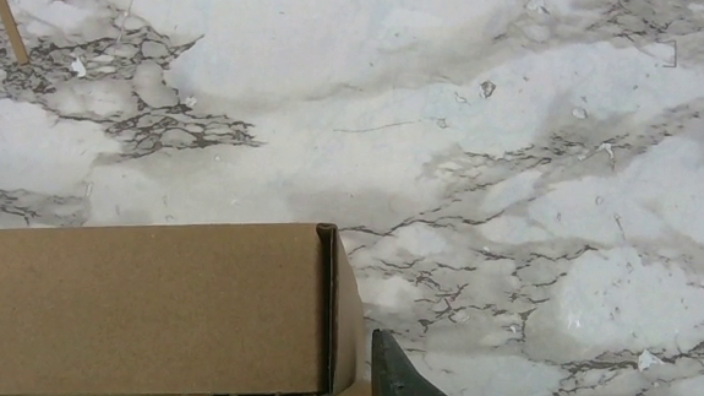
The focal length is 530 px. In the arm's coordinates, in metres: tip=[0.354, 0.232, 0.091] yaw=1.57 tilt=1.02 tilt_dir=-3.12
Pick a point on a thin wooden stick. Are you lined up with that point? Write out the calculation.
Thin wooden stick: at (9, 19)
Spot straight below the gripper: (341, 341)
Error right in the picture ≈ -0.159 m
Error up in the picture ≈ 0.151 m
Picture right, in the arm's axes = (cos(yaw), sin(yaw)) = (cos(1.57), sin(1.57)) = (0.001, 1.000)
Picture up, in the arm's axes = (-sin(yaw), cos(yaw)) = (-1.000, 0.001)
Move = error right * picture right + error up * picture up = -0.159 * (0.001, 1.000) + 0.151 * (-1.000, 0.001) = (-0.151, -0.159) m
Goal = tip + move = (0.354, 0.232) + (-0.151, -0.159) = (0.203, 0.073) m
Distance to move = sqrt((-0.151)^2 + (-0.159)^2) = 0.219 m
Lined up (within 0.02 m)? 0.219 >= 0.02, so no
